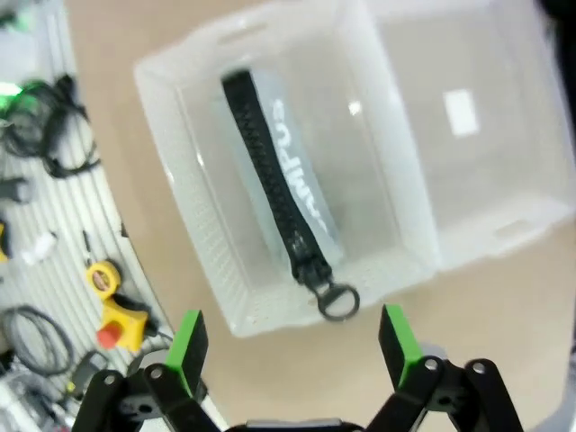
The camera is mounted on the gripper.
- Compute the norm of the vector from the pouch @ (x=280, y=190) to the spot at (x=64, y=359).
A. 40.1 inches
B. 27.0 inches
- B
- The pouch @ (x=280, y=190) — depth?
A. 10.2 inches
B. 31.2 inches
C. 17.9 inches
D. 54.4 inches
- A
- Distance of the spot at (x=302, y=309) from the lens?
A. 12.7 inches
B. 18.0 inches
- A
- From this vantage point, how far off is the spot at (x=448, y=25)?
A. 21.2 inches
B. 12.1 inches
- B
